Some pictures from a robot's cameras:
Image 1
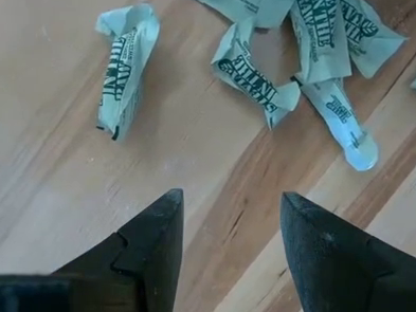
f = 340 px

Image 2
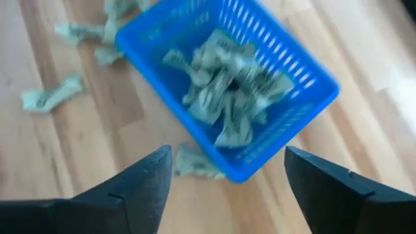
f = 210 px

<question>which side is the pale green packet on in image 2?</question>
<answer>Left.</answer>
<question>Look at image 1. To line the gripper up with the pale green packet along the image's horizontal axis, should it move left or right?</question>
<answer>Left.</answer>
